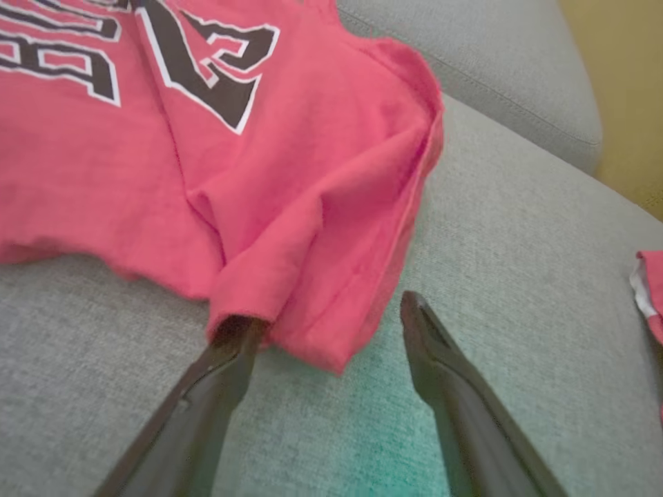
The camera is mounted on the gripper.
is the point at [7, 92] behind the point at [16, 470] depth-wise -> yes
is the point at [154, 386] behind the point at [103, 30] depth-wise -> no
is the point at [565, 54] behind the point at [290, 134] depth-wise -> yes
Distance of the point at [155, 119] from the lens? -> 132 mm
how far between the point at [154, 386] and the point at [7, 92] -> 112 mm
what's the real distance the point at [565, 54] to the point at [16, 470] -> 714 mm
